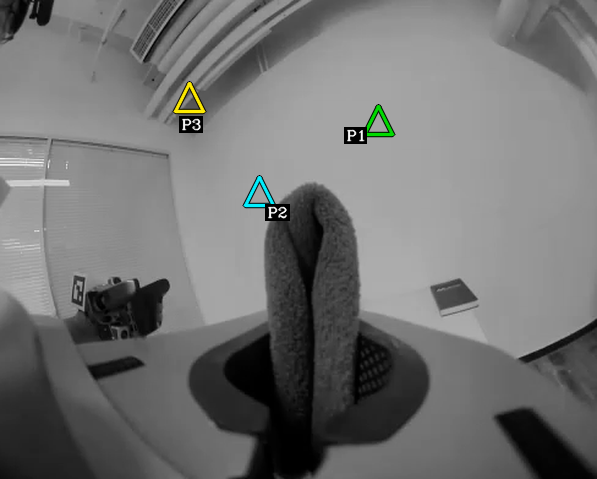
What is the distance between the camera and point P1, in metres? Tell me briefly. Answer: Along the camera's viewing axis, point P1 is 0.84 m out.
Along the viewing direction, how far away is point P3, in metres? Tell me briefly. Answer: The camera sees point P3 at a depth of 1.26 m.
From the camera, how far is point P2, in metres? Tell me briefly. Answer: The camera sees point P2 at a depth of 1.35 m.
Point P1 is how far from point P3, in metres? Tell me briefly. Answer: Point P3 and point P1 are 1.64 m apart.
